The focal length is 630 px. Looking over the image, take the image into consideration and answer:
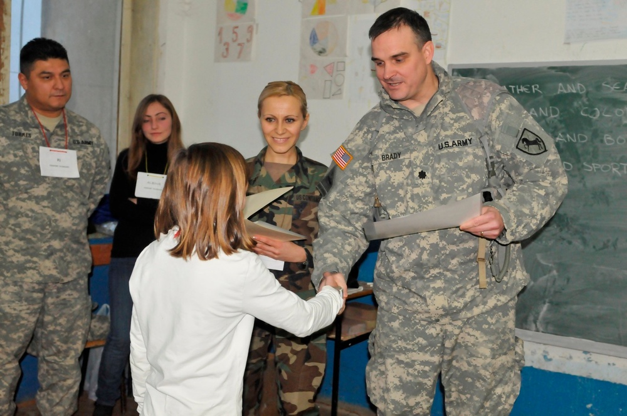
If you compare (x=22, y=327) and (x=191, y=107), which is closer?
(x=22, y=327)

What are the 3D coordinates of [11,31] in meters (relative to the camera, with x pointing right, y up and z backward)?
(-1.88, 1.10, -3.91)

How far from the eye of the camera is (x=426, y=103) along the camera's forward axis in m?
2.35

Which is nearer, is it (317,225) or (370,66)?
(317,225)

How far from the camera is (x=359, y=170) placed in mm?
2414

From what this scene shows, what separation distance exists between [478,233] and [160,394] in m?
1.12

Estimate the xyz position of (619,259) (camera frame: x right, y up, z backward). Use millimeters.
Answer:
(1381, -230, -2842)

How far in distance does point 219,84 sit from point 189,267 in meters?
2.80

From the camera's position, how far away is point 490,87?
228 cm

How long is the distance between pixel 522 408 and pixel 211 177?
7.28 feet

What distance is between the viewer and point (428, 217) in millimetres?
2088

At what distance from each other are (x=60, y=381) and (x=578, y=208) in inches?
106

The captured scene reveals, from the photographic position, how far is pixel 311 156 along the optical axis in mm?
3898

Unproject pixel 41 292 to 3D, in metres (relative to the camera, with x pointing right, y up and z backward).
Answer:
(-1.33, -0.42, -3.09)

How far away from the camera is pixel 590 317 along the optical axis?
2.93 meters

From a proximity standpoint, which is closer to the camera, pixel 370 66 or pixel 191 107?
pixel 370 66

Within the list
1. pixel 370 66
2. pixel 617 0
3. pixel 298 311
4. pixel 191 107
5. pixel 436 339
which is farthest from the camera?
pixel 191 107

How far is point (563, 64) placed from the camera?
296 centimetres

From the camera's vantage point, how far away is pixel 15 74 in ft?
12.9

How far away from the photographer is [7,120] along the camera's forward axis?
120 inches

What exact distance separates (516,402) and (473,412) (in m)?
1.12

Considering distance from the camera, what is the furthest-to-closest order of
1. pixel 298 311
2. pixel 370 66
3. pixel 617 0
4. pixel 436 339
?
pixel 370 66 > pixel 617 0 > pixel 436 339 > pixel 298 311

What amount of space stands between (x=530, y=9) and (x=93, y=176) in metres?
2.37
